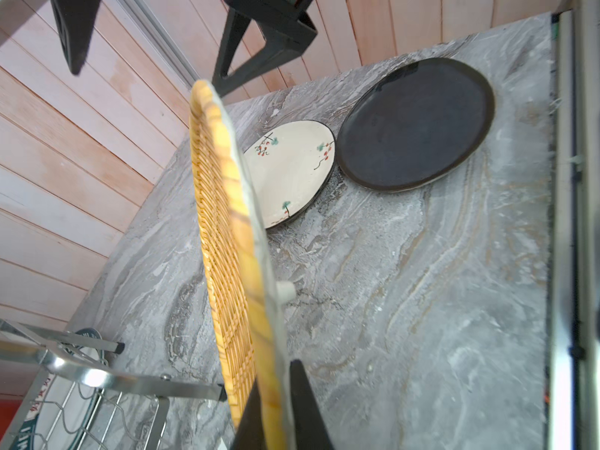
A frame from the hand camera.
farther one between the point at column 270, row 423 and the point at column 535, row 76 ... the point at column 535, row 76
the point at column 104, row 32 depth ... 535 mm
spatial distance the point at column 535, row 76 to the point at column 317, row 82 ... 317 mm
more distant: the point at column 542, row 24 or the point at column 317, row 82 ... the point at column 317, row 82
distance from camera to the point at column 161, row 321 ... 365 mm
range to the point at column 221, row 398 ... 261 mm
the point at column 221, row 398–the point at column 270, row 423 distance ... 249 mm
